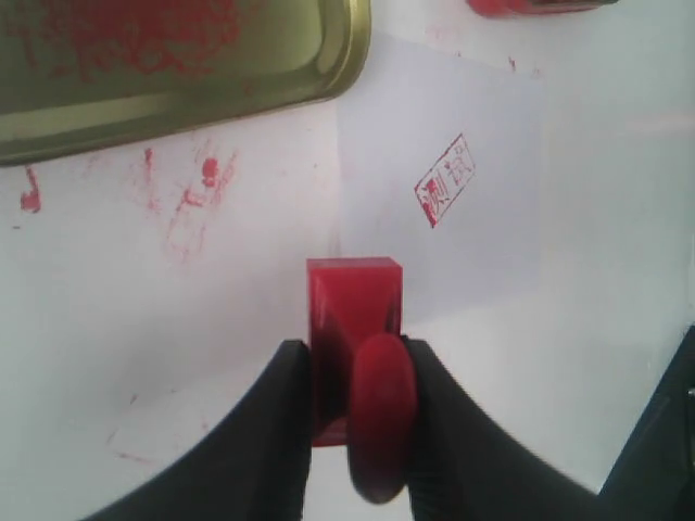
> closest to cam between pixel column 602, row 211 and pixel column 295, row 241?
Pixel column 295, row 241 is nearer the lens.
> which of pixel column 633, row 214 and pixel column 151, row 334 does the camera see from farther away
Pixel column 633, row 214 is the more distant one.
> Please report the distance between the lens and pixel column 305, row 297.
About 16.5 cm from the camera.
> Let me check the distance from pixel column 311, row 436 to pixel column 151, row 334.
6.9 cm
